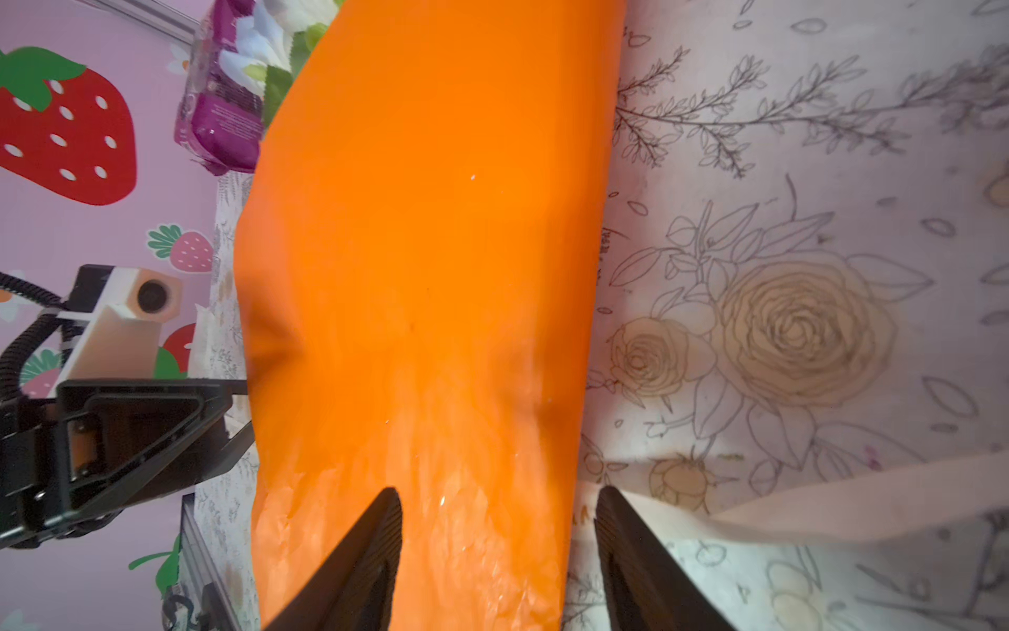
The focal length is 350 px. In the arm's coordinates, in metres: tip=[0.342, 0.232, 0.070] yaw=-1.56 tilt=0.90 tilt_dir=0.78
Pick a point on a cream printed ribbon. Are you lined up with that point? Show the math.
Cream printed ribbon: pixel (818, 519)
Where the gripper would land, going straight down: (590, 462)
Offset right in the picture ≈ 0.066 m
Offset up in the picture ≈ -0.003 m
Picture right, in the arm's axes = (cos(yaw), sin(yaw)) = (cos(-1.56), sin(-1.56)) = (0.011, -1.000)
Picture up, in the arm's axes = (-sin(yaw), cos(yaw)) = (1.000, 0.011)
Move = offset right × picture right + offset up × picture up = 0.066 × (0.011, -1.000) + (-0.003) × (1.000, 0.011) = (-0.002, -0.066) m
New position = tip + move = (0.342, 0.232) + (-0.002, -0.066) = (0.340, 0.166) m
Distance to move = √((-0.002)² + (-0.066)²) = 0.066 m
Lined up (within 0.02 m)? 0.066 ≥ 0.02, so no
